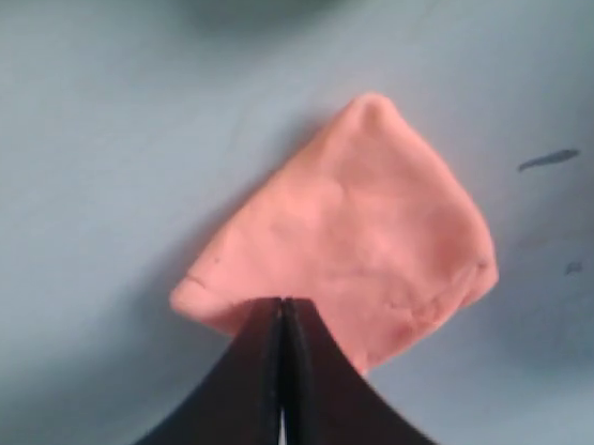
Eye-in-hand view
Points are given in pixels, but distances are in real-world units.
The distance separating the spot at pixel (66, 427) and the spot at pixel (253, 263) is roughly 74 mm.
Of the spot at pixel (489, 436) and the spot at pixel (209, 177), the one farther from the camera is the spot at pixel (489, 436).
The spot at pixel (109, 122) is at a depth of 108 mm.
